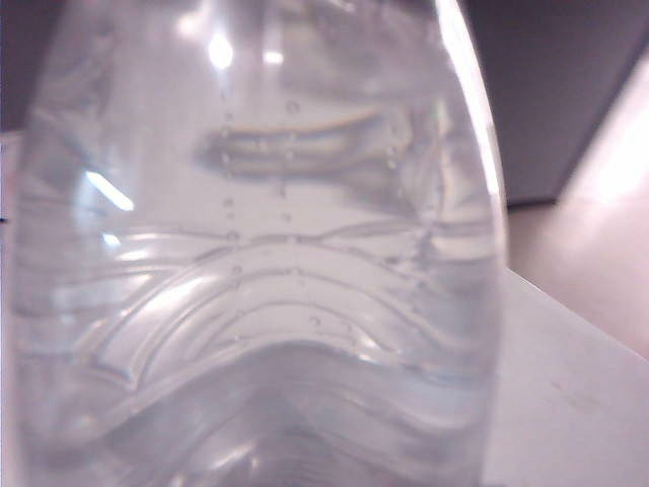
Tell me the distance from the viewpoint to the point at x=268, y=365. (in cm) Tell me briefly.
Answer:
The point at x=268, y=365 sits about 25.5 cm away.
How far away does the point at x=347, y=427 sit from the point where this was shot? (in cm) Tell me briefly.
Answer:
The camera is 23.8 cm from the point at x=347, y=427.
How distant is the point at x=120, y=362 from the point at x=347, y=427? (in cm) Tell me briefly.
Answer:
Straight line: 12.3 cm.
Find the distance between the point at x=275, y=389 and the camera. (in cm) Tell me briefly.
Answer:
Roughly 24.5 cm.
Tell me the distance between the camera and the point at x=525, y=467. (in cm) Tell me briefly.
Answer:
It's about 24.5 cm away.
How far is the point at x=120, y=362 from where the picture was taken? (in cm) Tell me briefly.
Answer:
24.2 cm.
Looking at this photo, what's the depth of the point at x=170, y=327? (in cm) Tell me briefly.
Answer:
Its depth is about 25.9 cm.
